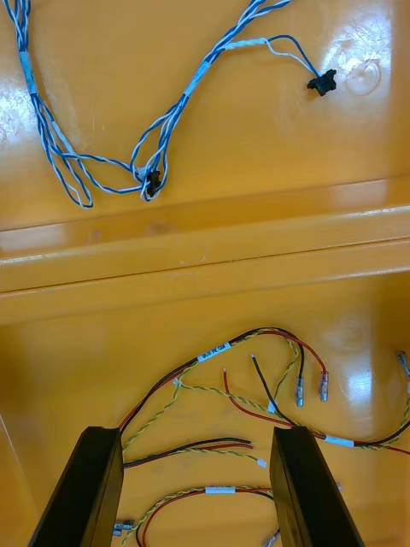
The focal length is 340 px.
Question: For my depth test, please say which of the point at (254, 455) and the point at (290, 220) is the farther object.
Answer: The point at (254, 455)

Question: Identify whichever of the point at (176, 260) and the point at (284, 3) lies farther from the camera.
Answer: The point at (284, 3)

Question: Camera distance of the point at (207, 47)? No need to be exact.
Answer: 17 cm

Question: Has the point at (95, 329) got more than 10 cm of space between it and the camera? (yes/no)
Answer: Yes

